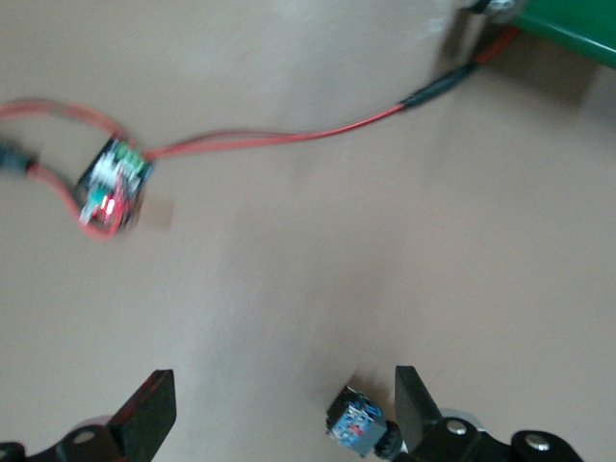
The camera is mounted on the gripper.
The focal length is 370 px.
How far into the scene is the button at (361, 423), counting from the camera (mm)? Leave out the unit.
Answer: 301
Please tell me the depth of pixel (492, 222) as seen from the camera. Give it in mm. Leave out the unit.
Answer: 294
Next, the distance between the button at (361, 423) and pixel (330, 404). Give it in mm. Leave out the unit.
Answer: 35
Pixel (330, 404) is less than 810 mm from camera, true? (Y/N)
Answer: Y
